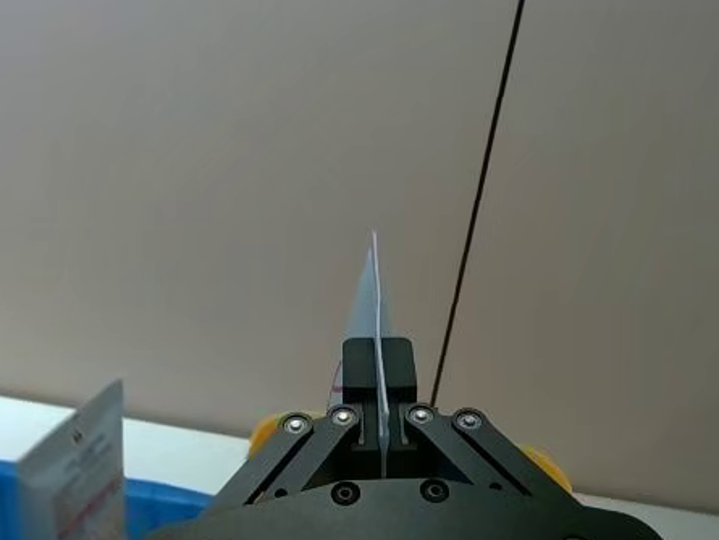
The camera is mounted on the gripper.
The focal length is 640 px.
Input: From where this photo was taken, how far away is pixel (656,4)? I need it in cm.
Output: 41.6 cm.
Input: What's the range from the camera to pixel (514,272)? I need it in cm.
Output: 49.5 cm.
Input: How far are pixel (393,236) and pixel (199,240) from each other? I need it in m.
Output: 0.150 m.
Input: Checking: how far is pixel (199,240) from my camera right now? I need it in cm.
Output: 49.3 cm.
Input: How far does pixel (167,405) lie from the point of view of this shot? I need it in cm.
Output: 55.4 cm.
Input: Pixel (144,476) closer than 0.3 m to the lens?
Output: No.
